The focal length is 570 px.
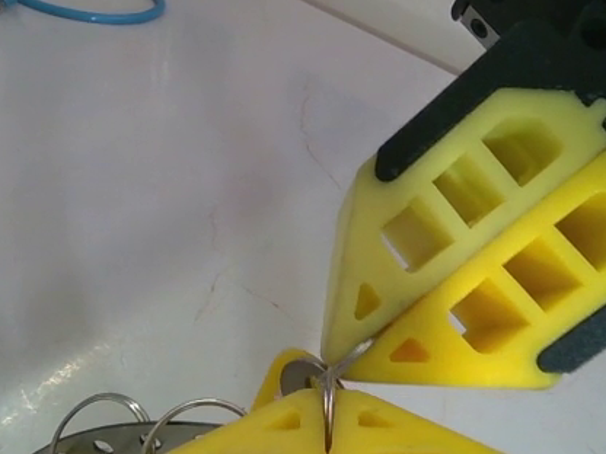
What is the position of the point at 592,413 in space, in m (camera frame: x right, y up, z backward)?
(0.157, -0.102, -0.307)

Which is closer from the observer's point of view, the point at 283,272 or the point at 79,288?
the point at 79,288

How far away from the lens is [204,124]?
431 mm

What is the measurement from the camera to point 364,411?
0.083 meters

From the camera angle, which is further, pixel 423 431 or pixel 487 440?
pixel 487 440

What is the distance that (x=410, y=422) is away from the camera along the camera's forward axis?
79mm

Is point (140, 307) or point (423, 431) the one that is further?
point (140, 307)

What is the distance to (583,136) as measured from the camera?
9.2cm

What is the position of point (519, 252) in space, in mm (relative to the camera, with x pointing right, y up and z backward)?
(37, -4, -96)

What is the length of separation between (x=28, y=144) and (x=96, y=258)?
10.9 centimetres

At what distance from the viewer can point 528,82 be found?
93 mm

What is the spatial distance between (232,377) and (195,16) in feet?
1.417

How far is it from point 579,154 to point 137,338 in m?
0.228

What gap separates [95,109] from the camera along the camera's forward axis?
408 mm

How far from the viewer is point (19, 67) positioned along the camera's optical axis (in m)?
0.425

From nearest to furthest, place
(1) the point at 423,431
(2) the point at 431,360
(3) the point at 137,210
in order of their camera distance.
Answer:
(1) the point at 423,431, (2) the point at 431,360, (3) the point at 137,210

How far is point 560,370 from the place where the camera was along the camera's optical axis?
0.307 ft

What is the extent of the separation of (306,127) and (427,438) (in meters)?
0.409

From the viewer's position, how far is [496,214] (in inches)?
3.73

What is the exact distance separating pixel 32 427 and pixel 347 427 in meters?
0.194

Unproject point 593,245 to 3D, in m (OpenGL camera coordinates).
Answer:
(0.050, -0.003, -0.097)

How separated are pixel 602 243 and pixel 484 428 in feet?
0.702

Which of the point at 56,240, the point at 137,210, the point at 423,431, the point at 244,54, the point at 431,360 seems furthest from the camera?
the point at 244,54
